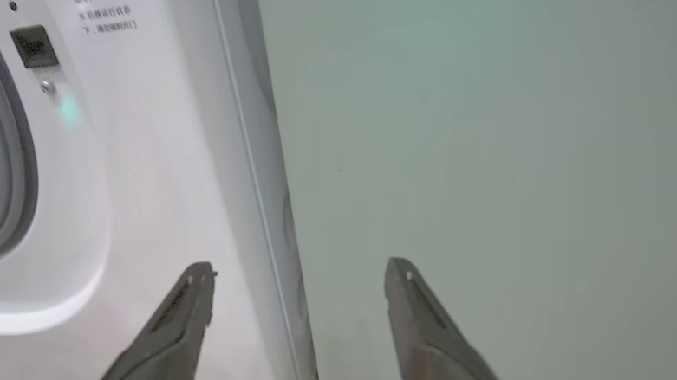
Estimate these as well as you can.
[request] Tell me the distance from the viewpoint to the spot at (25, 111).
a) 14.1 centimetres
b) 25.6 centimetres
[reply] b
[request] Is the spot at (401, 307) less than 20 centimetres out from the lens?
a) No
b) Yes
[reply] b
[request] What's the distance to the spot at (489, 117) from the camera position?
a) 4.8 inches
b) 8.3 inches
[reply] b
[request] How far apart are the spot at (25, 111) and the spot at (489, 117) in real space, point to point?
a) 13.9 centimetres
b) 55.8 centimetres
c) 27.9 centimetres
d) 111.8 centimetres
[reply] c
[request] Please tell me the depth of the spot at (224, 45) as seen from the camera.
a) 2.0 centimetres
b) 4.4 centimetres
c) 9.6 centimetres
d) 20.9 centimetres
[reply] d
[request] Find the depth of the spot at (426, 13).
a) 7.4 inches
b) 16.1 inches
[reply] a
